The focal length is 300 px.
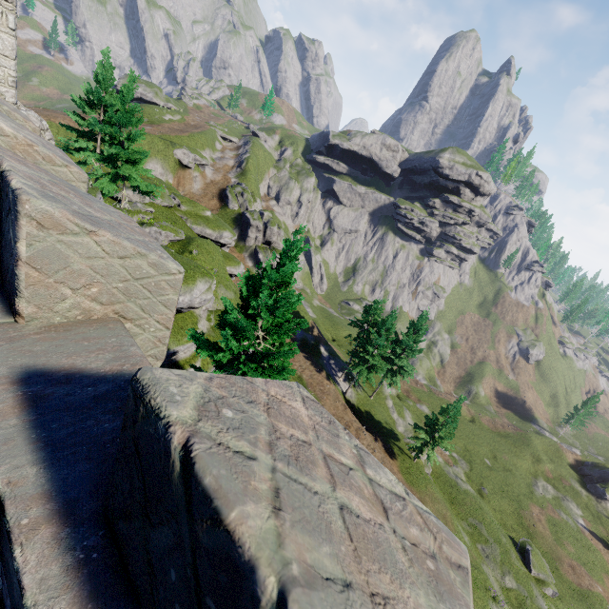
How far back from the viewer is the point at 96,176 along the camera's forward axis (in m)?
21.8

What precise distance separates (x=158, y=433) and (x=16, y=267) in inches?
77.5

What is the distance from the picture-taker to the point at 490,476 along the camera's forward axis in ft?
154

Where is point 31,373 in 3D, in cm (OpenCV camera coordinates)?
(-176, 44, 196)

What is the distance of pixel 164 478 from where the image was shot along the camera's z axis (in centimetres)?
100

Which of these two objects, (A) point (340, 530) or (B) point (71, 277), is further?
(B) point (71, 277)

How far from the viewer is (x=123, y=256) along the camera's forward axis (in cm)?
251

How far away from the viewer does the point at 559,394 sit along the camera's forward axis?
77.9 m

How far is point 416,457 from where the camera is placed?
119ft

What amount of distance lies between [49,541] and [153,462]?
798mm

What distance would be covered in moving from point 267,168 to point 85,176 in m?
74.8

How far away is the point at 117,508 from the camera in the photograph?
4.34 feet

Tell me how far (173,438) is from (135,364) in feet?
5.40

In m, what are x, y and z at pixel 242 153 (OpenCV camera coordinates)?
(-13.83, -33.46, 67.56)

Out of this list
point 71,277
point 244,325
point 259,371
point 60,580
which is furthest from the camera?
point 259,371

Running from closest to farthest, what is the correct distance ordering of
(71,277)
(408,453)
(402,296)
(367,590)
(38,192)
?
(367,590) → (38,192) → (71,277) → (408,453) → (402,296)

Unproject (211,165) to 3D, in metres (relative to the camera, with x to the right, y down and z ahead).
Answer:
(-18.40, -27.64, 60.38)

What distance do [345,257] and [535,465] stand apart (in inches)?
2260

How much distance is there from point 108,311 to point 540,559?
5108cm

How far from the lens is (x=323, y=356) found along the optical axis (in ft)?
141

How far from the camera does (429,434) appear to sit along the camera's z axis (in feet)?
111

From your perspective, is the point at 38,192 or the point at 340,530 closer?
the point at 340,530

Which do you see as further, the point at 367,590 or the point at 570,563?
the point at 570,563
